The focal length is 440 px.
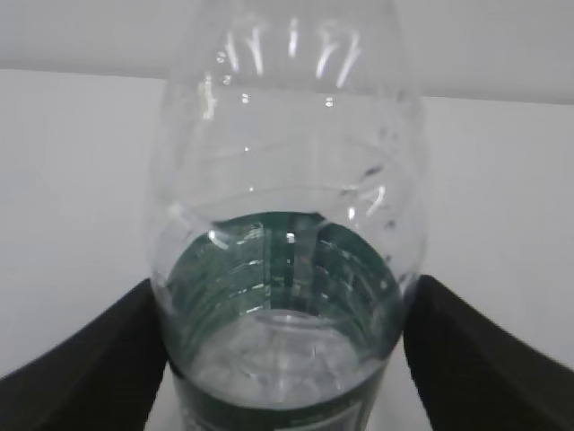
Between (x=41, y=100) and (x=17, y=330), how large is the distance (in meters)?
0.238

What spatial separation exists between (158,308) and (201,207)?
16.1 centimetres

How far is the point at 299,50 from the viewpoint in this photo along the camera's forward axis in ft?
1.339

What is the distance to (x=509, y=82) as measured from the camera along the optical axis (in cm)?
41.4

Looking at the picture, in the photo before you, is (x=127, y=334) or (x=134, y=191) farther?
(x=134, y=191)

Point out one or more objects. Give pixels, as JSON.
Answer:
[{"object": "bottle", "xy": [287, 260]}, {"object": "little water", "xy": [287, 360]}]

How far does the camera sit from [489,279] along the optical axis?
8.77 inches

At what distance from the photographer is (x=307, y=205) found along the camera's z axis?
0.881ft

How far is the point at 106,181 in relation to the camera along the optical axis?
0.913ft

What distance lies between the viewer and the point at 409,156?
1.030 ft

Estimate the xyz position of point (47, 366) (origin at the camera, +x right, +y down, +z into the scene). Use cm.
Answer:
(-4.1, 2.8, 7.5)

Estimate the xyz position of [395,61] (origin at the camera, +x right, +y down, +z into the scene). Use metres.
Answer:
(0.098, -0.127, 0.408)

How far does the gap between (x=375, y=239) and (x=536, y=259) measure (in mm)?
84

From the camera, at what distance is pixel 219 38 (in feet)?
1.324

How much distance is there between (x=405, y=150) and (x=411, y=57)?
129 mm

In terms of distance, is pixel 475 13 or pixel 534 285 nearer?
pixel 534 285

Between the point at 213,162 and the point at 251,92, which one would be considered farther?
the point at 251,92

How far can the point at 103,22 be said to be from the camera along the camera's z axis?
15.76 inches
